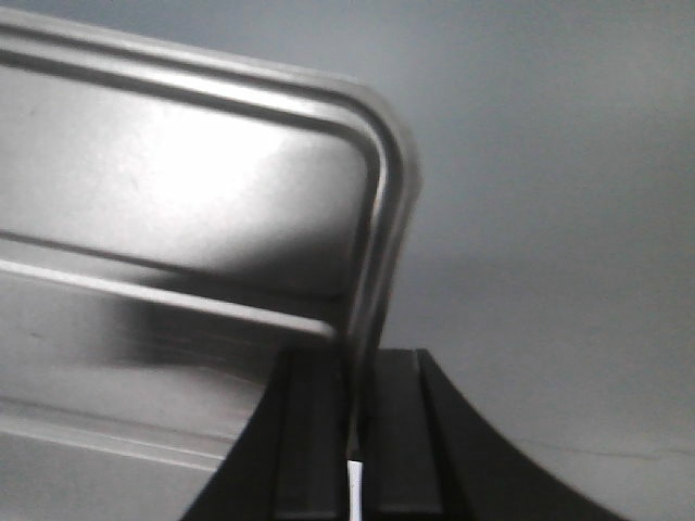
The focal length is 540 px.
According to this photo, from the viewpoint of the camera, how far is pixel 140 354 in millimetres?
126

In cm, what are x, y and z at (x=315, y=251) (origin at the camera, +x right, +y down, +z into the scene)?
(-0.7, 0.2, 11.8)

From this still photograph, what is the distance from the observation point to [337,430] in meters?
0.087

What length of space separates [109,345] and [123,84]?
0.060 metres

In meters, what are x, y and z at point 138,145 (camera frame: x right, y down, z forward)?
(-0.044, -0.020, 0.114)

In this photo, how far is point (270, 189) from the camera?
11.5 cm

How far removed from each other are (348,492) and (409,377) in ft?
0.094

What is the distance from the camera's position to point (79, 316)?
12.3cm

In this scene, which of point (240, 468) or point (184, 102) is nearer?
point (240, 468)

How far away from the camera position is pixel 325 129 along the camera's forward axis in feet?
0.354

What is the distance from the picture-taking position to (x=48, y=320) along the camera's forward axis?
0.124 meters

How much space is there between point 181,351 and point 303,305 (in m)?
0.031

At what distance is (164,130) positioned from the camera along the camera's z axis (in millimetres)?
113

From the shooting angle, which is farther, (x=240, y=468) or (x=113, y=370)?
(x=113, y=370)

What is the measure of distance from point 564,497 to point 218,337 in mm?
81

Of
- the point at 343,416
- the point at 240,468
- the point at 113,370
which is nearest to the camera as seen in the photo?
the point at 240,468

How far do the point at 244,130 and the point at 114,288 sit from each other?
0.152 feet

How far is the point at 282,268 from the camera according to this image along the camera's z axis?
0.121 meters

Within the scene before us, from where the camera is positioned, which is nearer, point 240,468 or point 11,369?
point 240,468

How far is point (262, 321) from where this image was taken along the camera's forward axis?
120 millimetres

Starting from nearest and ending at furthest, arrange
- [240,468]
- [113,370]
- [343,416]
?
[240,468] < [343,416] < [113,370]

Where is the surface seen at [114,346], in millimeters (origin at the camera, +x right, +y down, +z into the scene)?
(-54, 25, 126)

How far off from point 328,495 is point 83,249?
0.275 ft
